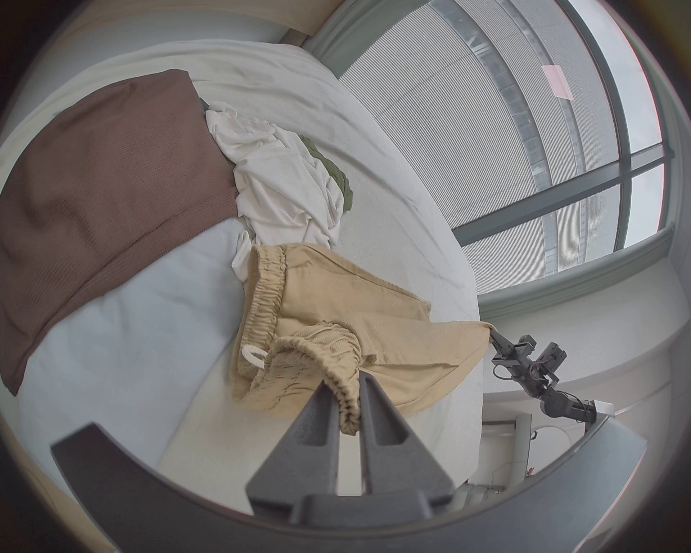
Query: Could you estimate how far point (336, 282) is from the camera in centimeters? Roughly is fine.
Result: 26
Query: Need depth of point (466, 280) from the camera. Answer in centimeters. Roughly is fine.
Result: 104
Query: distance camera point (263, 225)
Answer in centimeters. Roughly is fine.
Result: 19
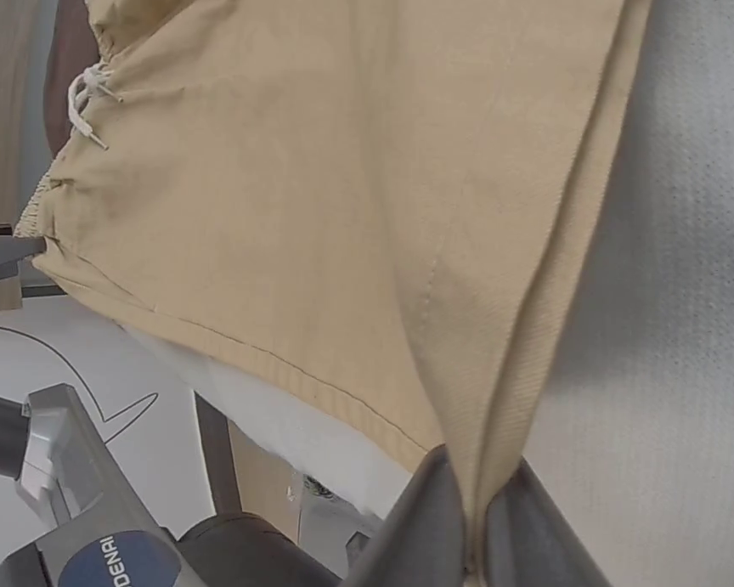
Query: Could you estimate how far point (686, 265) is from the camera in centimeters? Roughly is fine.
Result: 9
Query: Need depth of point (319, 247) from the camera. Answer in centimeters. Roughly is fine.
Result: 20
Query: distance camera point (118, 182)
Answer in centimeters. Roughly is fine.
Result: 30
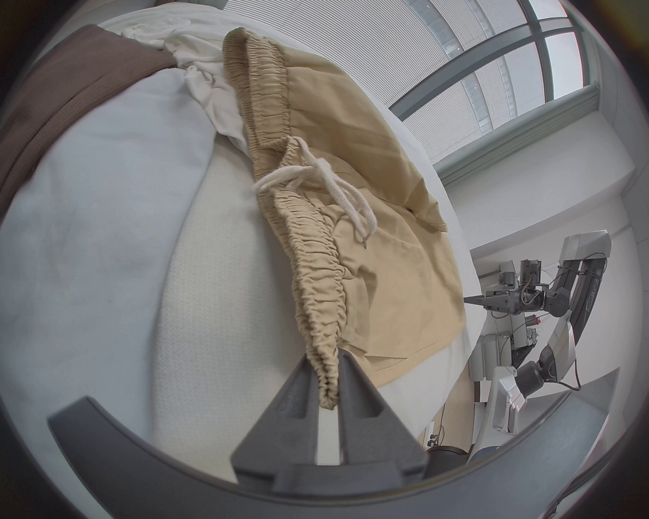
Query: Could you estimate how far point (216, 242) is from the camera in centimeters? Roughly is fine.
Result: 10
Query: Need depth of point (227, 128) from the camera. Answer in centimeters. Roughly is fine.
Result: 11
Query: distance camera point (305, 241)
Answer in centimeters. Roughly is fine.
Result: 9
